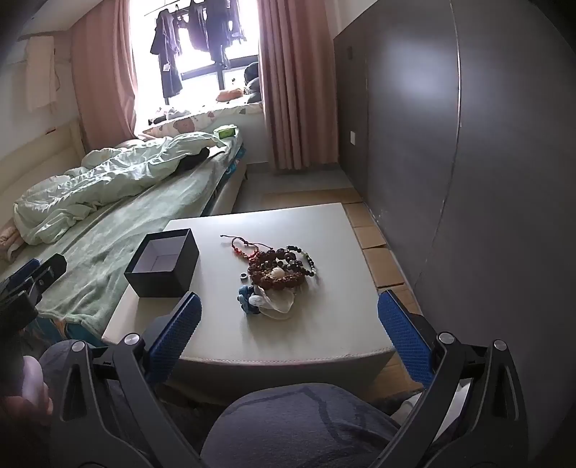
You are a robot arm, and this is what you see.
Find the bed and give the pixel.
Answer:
[118, 223]
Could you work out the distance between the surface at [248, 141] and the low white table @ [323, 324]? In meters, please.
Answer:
1.86 metres.
